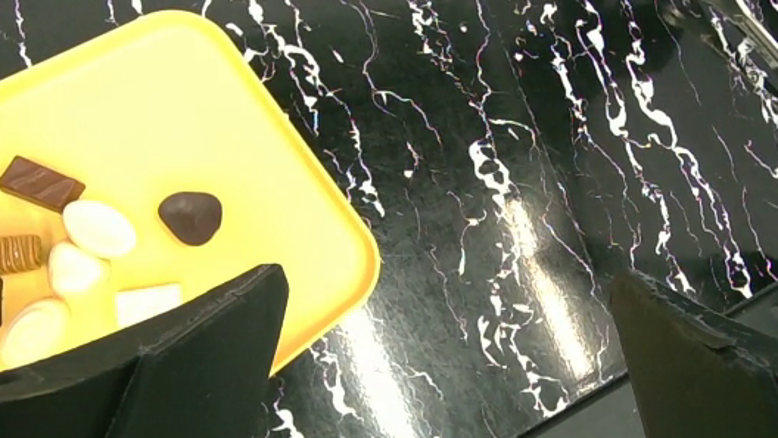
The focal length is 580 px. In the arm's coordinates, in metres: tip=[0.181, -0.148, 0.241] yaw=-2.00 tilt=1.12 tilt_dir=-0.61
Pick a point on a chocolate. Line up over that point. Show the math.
Chocolate: pixel (93, 233)
Spot straight below the gripper: (321, 312)
Offset right in the image ≈ -0.128 m
Offset up in the image ≈ 0.037 m
Image right, in the arm's axes = (cos(yaw), sin(yaw)) = (cos(-2.00), sin(-2.00)) = (-0.416, -0.909)
Image up, in the arm's axes = (-sin(yaw), cos(yaw)) = (0.909, -0.416)
Move = offset right × image right + offset up × image up = -0.128 × (-0.416, -0.909) + 0.037 × (0.909, -0.416) = (0.087, 0.101) m
New position = tip + move = (0.181, -0.148) + (0.087, 0.101) = (0.268, -0.047) m
Length of the move = √(0.087² + 0.101²) = 0.133 m
Lined up before moving (within 0.02 m)? 0.133 ≥ 0.02, so no
